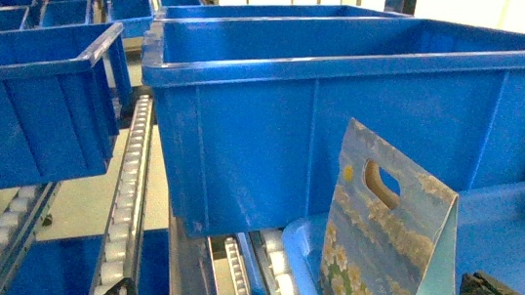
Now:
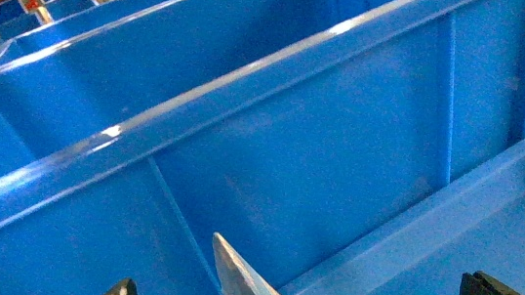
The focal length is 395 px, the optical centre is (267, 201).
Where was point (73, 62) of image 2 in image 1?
[226, 31]
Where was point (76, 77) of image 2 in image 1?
[221, 44]
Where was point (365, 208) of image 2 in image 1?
hidden
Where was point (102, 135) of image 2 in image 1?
[304, 59]
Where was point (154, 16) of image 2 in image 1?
[292, 23]
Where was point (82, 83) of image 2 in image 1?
[223, 50]
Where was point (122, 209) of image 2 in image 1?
[291, 106]
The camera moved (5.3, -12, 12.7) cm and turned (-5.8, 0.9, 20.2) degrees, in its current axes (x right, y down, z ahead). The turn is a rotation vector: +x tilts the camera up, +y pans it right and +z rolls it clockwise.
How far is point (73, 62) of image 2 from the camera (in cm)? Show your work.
Match in image 1: (226, 31)
Lens distortion: small
With the camera's turn undone = (226, 31) rotated by (5.8, -0.9, -20.2) degrees = (151, 9)
Shift in x = 151 - 73 = 78 px
Pixels from centre = 151 - 267 = -116 px
Depth = (focal length * move right - pixels from centre * move ahead) / shift = (395 * 5.3 - (-116) * 12.7) / 78 = (2093.5 - (-1473.2)) / 78 = 3566.7 / 78 = 45.7 cm
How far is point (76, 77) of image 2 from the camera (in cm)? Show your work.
Match in image 1: (221, 44)
Lens distortion: small
With the camera's turn undone = (221, 44) rotated by (5.8, -0.9, -20.2) degrees = (152, 24)
Shift in x = 152 - 76 = 76 px
Pixels from centre = 152 - 267 = -115 px
Depth = (focal length * move right - pixels from centre * move ahead) / shift = (395 * 5.3 - (-115) * 12.7) / 76 = (2093.5 - (-1460.5)) / 76 = 3554 / 76 = 46.8 cm
